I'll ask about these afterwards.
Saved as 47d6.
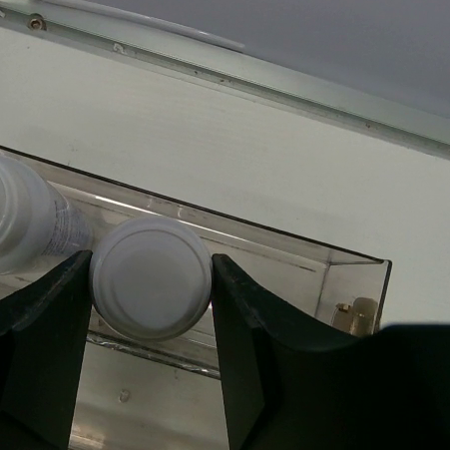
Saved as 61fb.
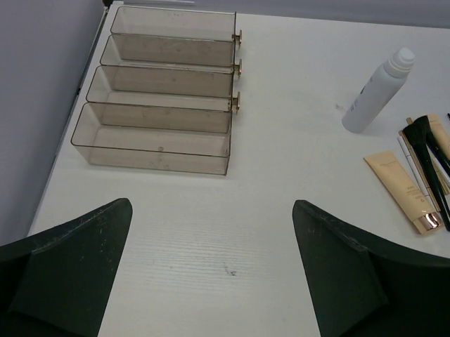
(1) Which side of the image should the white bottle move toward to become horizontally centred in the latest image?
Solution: left
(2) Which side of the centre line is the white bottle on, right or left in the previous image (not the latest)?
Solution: left
